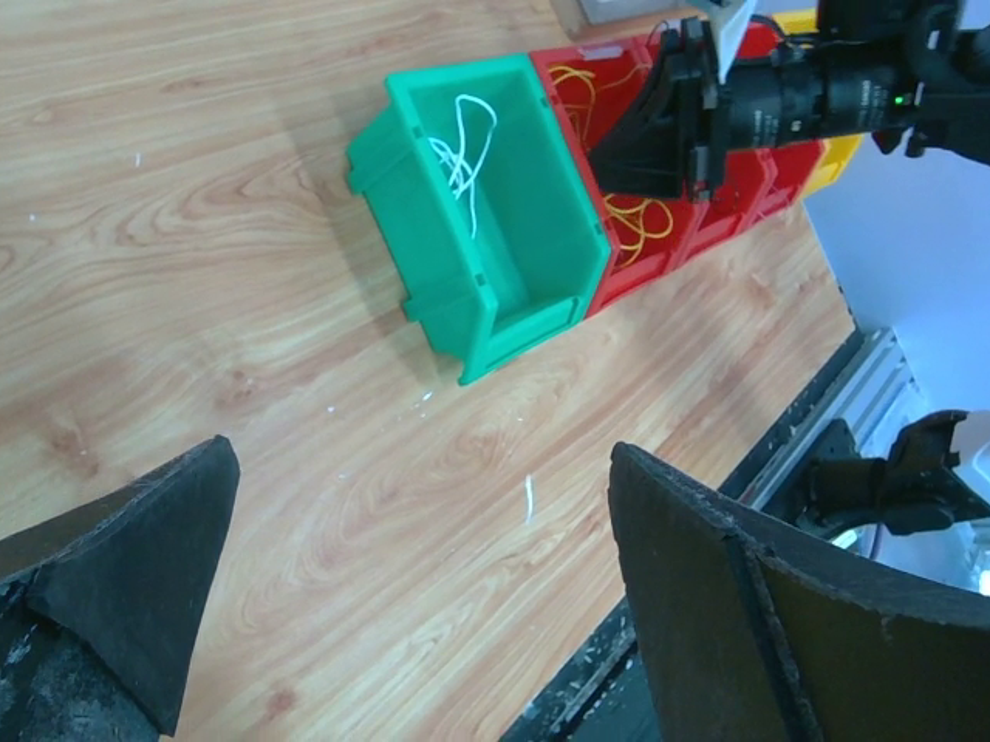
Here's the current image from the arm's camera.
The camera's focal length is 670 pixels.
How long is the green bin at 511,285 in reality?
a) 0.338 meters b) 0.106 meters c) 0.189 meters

c

